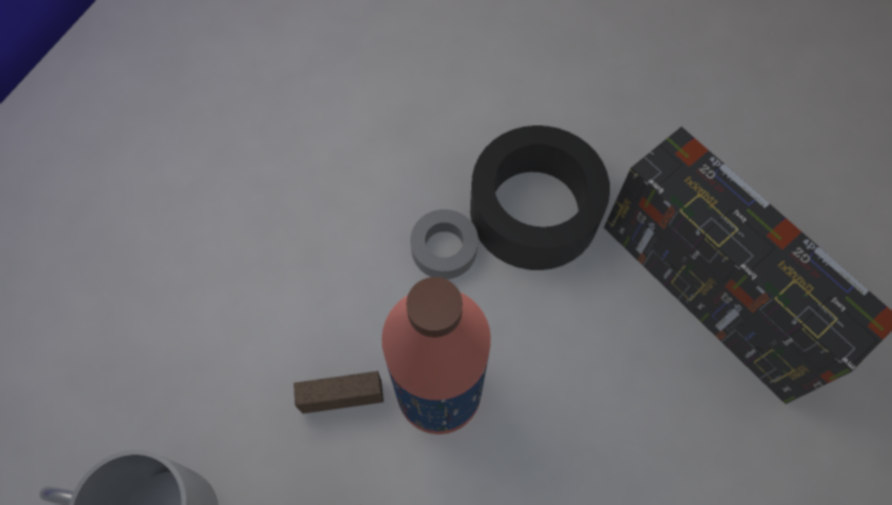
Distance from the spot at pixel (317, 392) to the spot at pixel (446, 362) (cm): 17.0 cm
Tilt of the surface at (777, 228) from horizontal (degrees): 0 deg
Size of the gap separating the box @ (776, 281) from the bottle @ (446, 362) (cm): 16.7 cm
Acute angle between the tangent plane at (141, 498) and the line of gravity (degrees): 90 deg
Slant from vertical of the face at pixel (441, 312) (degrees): 90 deg
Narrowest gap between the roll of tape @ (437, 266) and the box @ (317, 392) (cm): 9.7 cm
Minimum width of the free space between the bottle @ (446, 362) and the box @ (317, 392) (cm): 1.1 cm
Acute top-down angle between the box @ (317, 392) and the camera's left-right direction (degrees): 8 deg
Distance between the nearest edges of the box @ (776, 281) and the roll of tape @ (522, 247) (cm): 0.5 cm
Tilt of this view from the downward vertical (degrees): 23 deg
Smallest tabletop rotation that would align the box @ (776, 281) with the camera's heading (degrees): 40 deg
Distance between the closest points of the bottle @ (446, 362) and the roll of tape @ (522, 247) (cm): 9.0 cm
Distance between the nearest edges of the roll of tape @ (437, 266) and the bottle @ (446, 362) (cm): 6.2 cm
